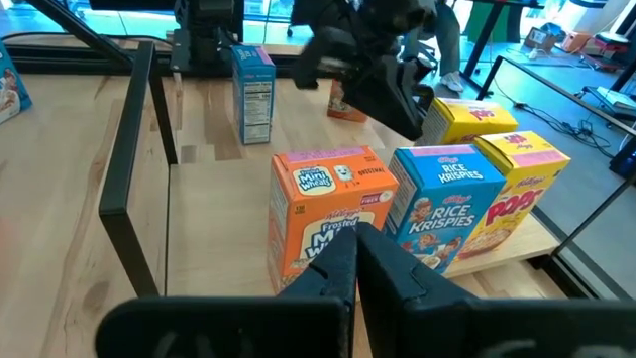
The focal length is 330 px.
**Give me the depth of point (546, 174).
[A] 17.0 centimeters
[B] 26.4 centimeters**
B

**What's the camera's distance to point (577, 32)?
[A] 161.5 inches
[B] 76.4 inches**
A

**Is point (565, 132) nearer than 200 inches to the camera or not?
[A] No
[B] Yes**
B

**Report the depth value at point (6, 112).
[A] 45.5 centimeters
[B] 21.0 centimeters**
A

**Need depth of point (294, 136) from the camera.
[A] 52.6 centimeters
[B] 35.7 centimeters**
A

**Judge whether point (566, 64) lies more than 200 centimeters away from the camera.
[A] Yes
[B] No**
A

